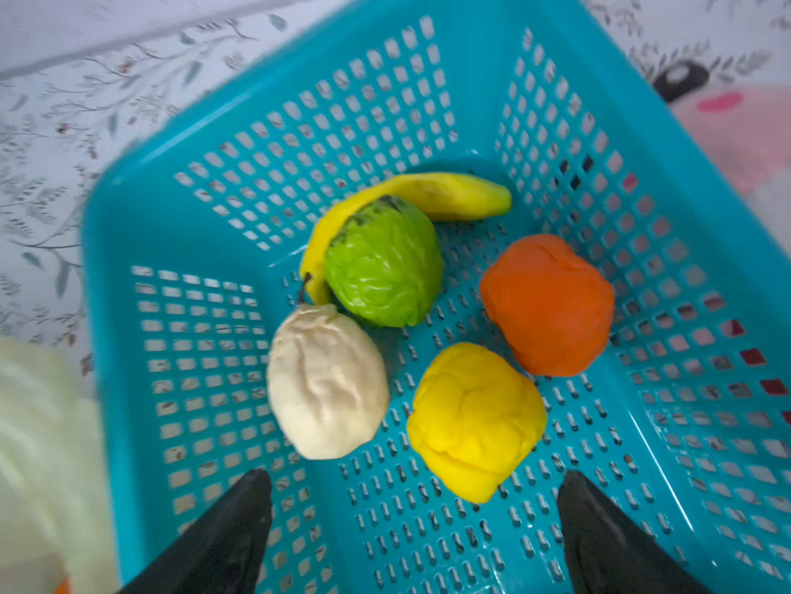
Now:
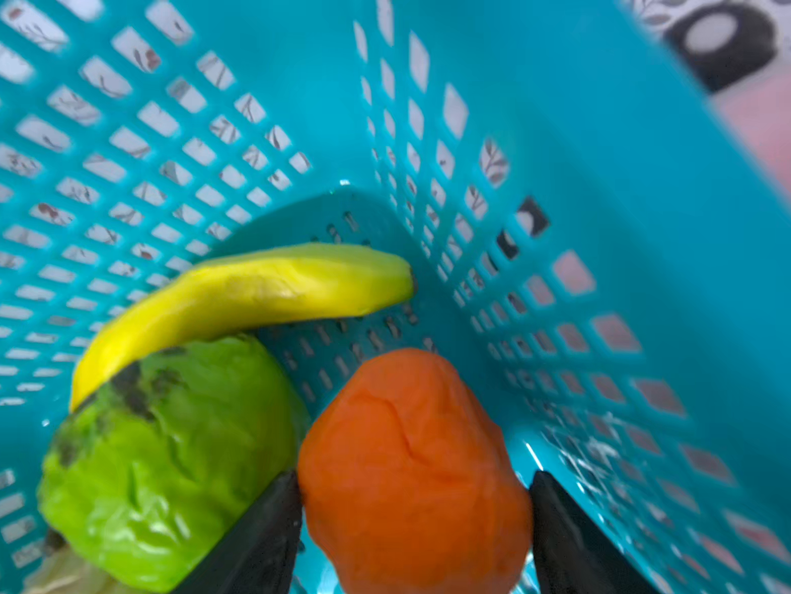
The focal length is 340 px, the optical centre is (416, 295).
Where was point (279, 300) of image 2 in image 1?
[440, 196]
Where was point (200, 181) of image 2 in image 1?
[408, 133]
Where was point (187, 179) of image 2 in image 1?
[403, 130]
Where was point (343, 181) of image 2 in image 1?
[472, 151]
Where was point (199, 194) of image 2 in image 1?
[403, 140]
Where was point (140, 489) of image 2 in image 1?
[388, 242]
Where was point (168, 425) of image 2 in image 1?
[403, 219]
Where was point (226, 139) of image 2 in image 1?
[428, 112]
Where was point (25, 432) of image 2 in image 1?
[259, 270]
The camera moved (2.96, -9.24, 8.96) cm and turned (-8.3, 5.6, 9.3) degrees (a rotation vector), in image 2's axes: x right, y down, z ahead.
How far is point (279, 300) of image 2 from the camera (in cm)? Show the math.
Match in image 1: (440, 196)
Lens distortion: small
With the camera's turn undone = (440, 196) rotated by (8.3, -5.6, -9.3) degrees = (386, 140)
Disparity in y = 140 - 300 = -160 px
Pixels from centre = 140 - 295 = -155 px
Depth = (focal length * move down - pixels from centre * move ahead) / disparity = (340 * (-9.24) - (-155) * 8.96) / (-160) = (-3141.6 - (-1388.8)) / (-160) = -1752.8 / (-160) = 11.0 cm
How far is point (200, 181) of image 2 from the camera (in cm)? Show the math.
Match in image 1: (408, 133)
Lens distortion: small, but non-square pixels can throw off triangulation
Depth ~ 11.9 cm
